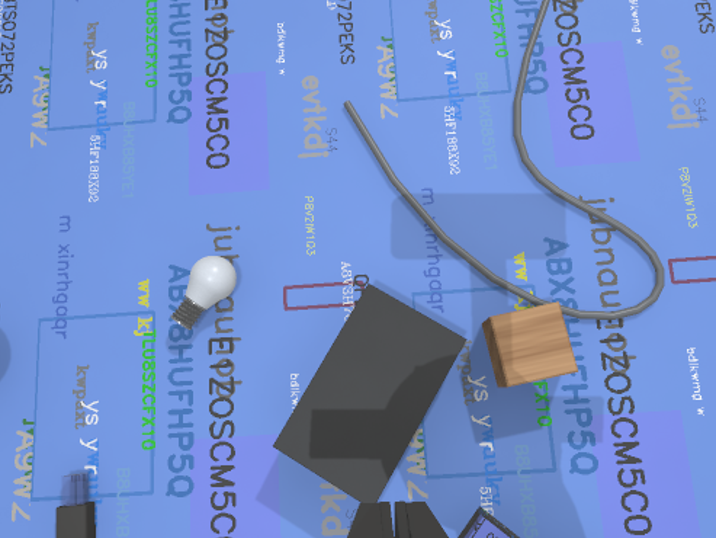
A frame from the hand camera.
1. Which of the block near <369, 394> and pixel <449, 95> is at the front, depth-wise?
block near <369, 394>
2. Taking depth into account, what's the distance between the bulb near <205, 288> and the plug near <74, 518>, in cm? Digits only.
13.4
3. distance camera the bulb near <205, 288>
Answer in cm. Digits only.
34.7
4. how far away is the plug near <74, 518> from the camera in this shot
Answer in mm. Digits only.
339
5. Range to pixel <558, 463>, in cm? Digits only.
34.0
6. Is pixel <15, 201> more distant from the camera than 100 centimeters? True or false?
false
